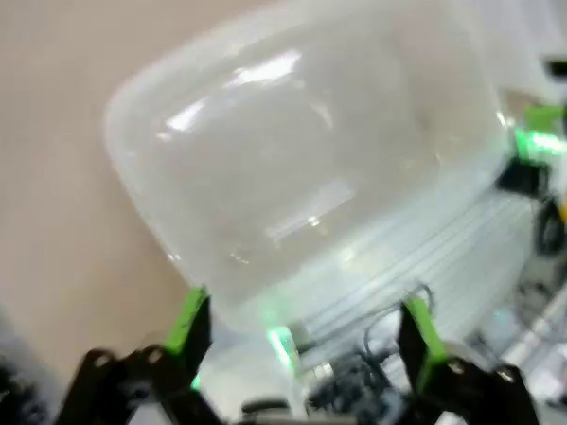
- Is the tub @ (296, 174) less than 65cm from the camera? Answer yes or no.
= yes
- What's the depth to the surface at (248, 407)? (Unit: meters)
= 0.354
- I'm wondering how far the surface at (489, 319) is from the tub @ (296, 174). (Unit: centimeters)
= 70.4
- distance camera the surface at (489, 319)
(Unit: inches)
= 28.8
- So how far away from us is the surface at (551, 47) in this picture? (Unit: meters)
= 0.451
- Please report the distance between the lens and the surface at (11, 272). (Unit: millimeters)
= 287
